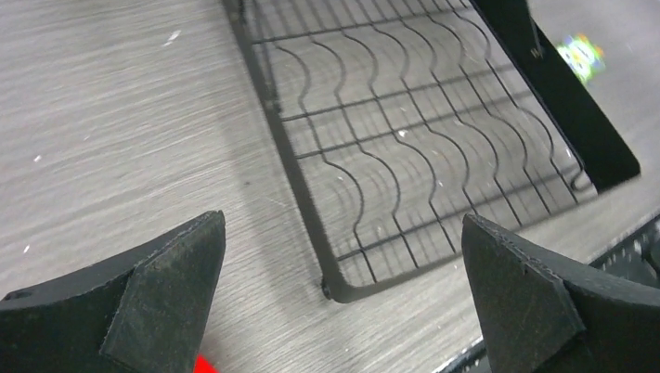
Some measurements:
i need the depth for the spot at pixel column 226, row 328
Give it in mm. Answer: Roughly 290 millimetres
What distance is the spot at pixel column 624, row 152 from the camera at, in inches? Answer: Roughly 13.2 inches
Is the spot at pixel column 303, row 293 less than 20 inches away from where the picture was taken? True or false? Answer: True
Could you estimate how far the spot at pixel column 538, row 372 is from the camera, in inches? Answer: Roughly 3.5 inches
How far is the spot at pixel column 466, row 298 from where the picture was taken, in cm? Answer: Roughly 32.7 centimetres
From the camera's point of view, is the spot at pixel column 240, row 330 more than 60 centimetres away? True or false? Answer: False
